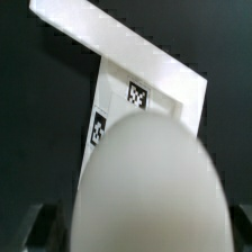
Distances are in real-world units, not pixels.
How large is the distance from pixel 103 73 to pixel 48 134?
71 millimetres

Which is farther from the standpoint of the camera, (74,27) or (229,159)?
(229,159)

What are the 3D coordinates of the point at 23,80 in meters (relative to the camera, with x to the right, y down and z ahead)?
(-0.110, -0.026, 0.187)

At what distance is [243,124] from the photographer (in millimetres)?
218

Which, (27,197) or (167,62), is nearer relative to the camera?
(167,62)

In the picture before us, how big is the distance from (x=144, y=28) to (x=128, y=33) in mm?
39

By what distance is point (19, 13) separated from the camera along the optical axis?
18.1 centimetres

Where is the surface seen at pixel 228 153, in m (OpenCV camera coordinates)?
(0.124, 0.020, 0.219)

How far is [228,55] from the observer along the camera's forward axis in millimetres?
210

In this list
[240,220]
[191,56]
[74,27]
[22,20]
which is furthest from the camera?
[191,56]

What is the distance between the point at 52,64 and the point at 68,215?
3.76 inches

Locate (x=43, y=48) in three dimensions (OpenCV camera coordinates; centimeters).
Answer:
(-8.8, -4.4, 18.6)

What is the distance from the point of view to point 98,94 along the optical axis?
18.6cm

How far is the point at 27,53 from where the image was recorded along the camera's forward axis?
185mm

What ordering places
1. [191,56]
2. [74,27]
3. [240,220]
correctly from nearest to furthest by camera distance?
[240,220]
[74,27]
[191,56]

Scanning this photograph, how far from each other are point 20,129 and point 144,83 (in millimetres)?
135

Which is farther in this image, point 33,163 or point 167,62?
point 33,163

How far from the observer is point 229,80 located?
0.696 feet

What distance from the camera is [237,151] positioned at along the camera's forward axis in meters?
0.220

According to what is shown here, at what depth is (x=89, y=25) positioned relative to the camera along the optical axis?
0.525ft

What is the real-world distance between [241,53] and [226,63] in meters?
0.020

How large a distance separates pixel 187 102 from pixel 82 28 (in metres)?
0.108

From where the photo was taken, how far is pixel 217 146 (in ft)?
0.711
